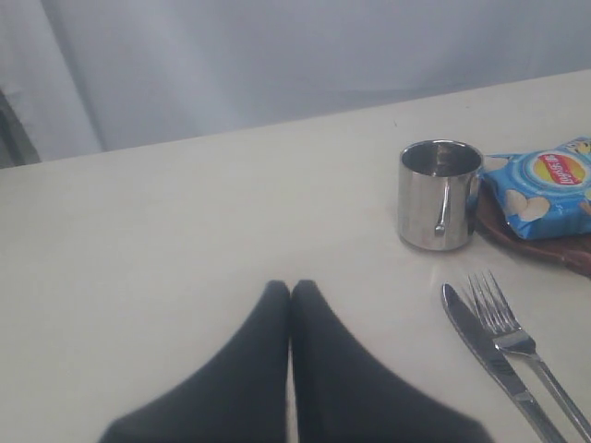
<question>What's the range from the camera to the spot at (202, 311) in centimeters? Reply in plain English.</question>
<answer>It's about 38.3 centimeters away.</answer>
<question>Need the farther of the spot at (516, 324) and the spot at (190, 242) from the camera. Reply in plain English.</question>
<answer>That's the spot at (190, 242).</answer>
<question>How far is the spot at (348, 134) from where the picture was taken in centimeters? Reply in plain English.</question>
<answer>About 63.5 centimeters from the camera.</answer>
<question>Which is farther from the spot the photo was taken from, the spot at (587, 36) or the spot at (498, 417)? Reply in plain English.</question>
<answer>The spot at (587, 36) sits farther back.</answer>
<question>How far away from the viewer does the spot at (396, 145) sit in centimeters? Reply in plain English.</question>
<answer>Around 59.2 centimeters.</answer>
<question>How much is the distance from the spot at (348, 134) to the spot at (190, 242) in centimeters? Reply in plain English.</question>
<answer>Around 28.3 centimeters, point to point.</answer>
